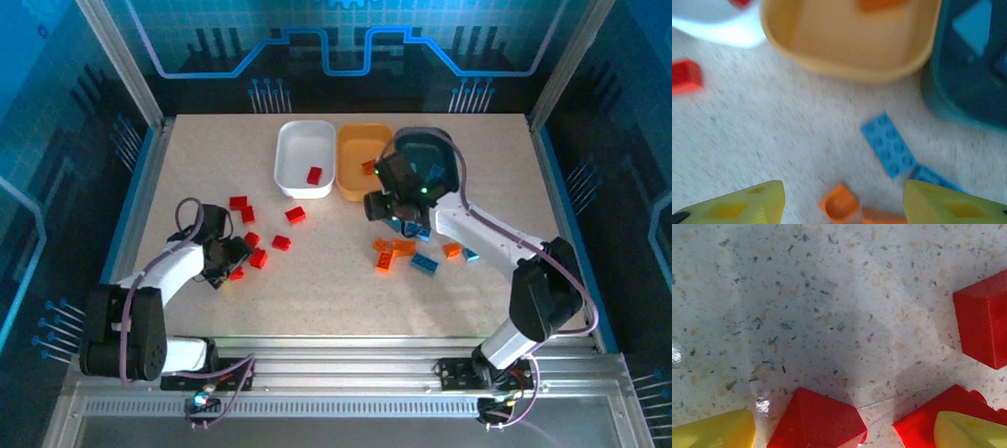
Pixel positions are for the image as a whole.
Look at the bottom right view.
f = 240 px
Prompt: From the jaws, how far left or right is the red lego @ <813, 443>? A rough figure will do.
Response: Left 1 centimetre.

